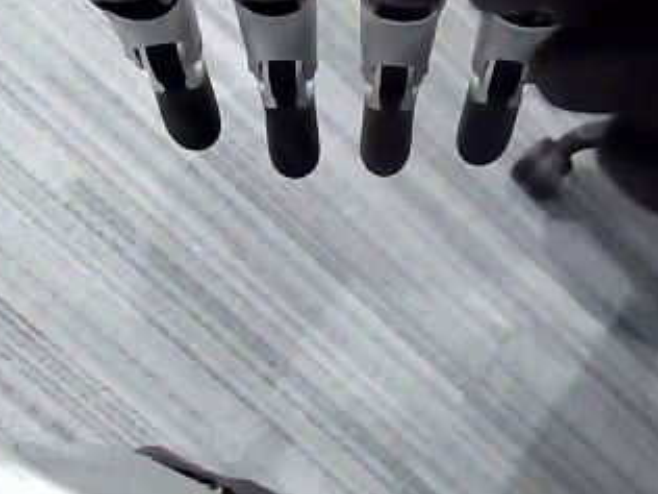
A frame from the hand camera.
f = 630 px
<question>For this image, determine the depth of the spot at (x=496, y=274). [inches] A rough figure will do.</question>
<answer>27</answer>
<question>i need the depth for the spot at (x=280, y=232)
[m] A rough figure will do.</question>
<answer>0.64</answer>
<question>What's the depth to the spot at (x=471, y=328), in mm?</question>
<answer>657</answer>
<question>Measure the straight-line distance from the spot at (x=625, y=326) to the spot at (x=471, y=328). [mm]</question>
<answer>197</answer>
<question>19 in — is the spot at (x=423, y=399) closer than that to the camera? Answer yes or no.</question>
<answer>no</answer>
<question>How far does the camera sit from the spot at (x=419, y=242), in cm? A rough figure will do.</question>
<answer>67</answer>
